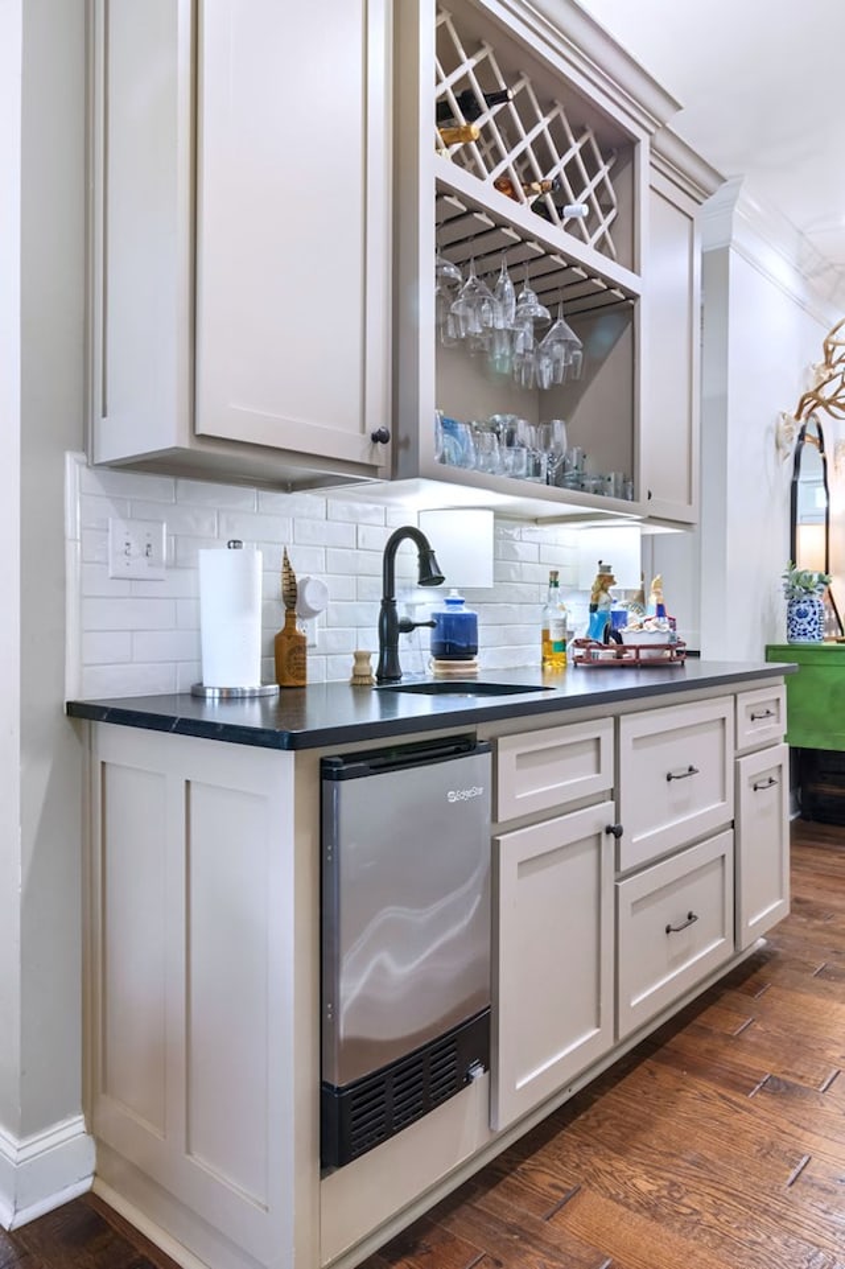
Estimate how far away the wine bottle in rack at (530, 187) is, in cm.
229.7
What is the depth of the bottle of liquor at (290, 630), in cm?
198.0
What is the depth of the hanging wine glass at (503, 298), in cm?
229.9
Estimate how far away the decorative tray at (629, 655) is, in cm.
281.4
